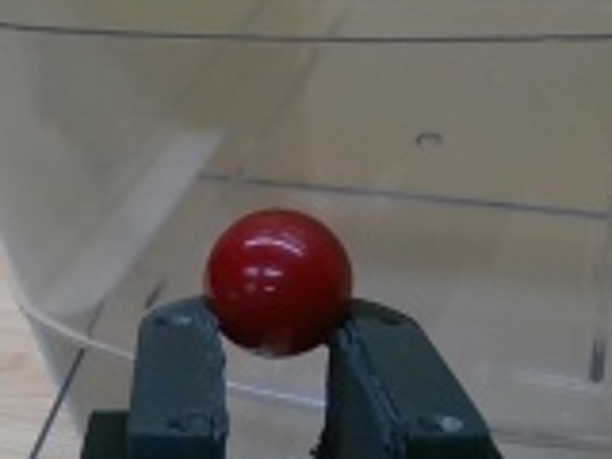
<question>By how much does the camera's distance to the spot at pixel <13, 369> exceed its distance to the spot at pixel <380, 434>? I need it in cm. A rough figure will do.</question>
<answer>21</answer>
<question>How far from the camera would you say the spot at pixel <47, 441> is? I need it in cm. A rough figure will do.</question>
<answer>26</answer>
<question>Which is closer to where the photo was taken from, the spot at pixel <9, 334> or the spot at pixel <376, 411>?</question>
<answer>spot at pixel <376, 411></answer>
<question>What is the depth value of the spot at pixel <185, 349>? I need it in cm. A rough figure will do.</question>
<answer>9</answer>
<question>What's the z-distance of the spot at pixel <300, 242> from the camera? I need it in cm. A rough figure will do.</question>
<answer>10</answer>
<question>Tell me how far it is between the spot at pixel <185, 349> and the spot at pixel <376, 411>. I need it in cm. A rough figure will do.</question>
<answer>2</answer>
